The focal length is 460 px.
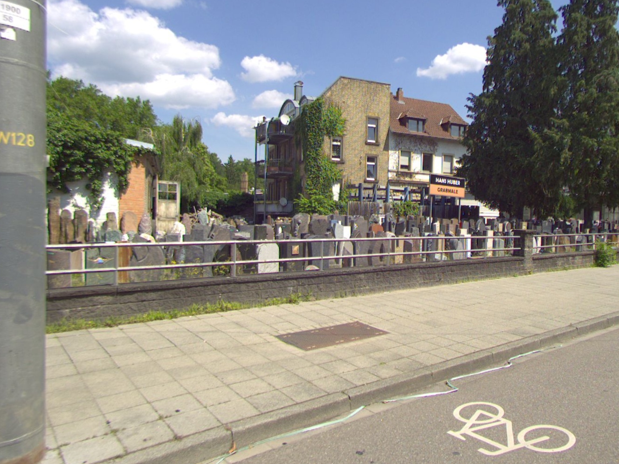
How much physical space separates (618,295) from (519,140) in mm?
18924

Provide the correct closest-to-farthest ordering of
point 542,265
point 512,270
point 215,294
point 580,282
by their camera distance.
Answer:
point 215,294 < point 580,282 < point 512,270 < point 542,265

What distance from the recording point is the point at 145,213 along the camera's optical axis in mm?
17330

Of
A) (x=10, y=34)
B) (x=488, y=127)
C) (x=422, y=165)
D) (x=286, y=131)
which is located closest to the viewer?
(x=10, y=34)

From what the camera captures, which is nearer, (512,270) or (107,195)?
(512,270)

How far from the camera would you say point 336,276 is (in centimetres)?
738

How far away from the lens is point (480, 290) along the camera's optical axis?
27.3ft

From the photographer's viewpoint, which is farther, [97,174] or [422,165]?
[422,165]

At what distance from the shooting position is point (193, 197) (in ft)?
148

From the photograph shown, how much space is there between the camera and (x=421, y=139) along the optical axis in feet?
130

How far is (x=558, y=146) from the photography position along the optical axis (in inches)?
880

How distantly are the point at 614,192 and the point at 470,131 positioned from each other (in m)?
9.31

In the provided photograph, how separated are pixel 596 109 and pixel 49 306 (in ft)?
77.2

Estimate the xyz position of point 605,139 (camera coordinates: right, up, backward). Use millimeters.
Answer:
(13789, 4142, -20226)

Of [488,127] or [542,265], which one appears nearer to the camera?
[542,265]

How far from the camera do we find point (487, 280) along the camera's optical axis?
9.35 meters

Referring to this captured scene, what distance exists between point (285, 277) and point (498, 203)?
1121 inches

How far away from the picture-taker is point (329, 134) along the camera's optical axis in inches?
1450

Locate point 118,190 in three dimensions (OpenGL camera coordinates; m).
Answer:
(-6.50, 1.37, -16.64)

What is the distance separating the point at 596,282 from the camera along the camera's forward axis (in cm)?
952

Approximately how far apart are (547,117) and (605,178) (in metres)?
4.35

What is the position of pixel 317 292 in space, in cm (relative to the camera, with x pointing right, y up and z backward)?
(14, -91, -722)

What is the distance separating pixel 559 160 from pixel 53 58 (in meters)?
24.5
